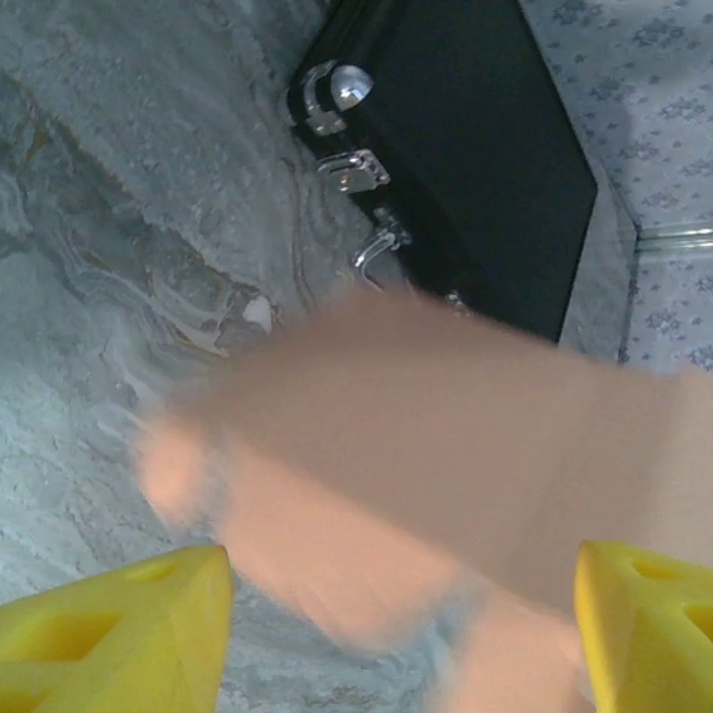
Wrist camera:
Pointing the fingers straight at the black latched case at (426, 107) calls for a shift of 0.6 inches to the right and 2.1 inches up.
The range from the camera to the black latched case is 13.5 inches.
